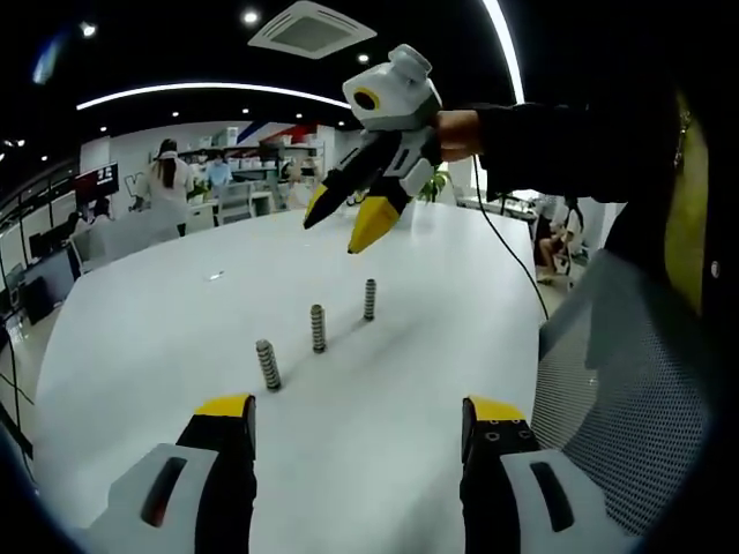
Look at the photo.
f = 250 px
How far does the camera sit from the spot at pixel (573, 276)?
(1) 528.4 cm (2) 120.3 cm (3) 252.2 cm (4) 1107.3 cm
3

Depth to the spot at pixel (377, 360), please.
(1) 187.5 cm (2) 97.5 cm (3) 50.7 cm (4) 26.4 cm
4

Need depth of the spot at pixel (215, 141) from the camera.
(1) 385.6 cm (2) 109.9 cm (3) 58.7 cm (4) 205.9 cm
1

